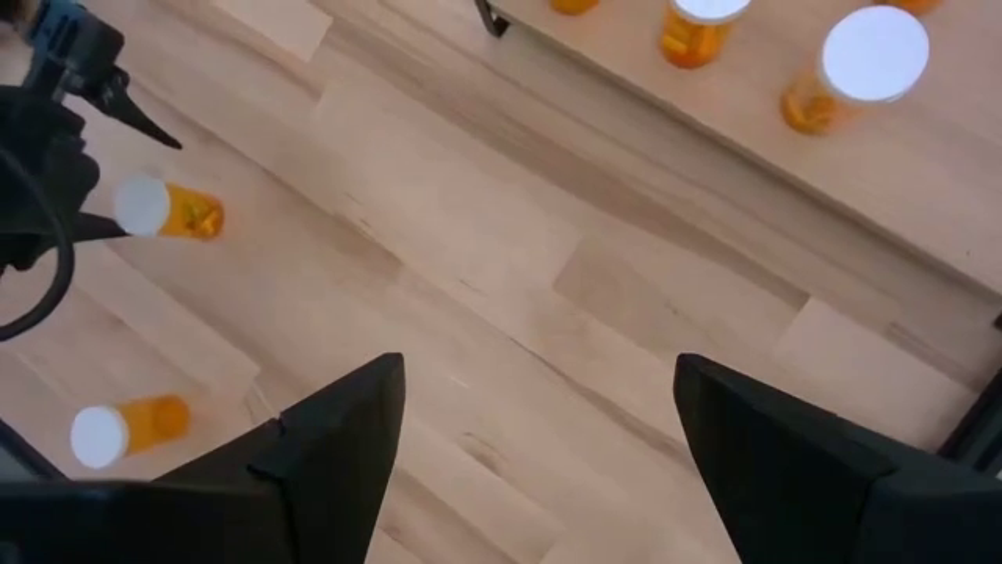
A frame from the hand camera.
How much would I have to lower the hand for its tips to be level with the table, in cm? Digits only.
26.5
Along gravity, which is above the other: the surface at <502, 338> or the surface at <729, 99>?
surface at <729, 99>
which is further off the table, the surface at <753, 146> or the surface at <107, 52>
surface at <107, 52>
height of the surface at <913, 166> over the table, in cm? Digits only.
4.5
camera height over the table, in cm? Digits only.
37.5
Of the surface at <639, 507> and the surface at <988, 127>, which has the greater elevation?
surface at <988, 127>
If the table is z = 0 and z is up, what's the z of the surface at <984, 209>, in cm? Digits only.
4.5
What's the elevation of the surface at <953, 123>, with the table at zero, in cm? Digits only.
4.5
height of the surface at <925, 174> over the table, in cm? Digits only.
4.5
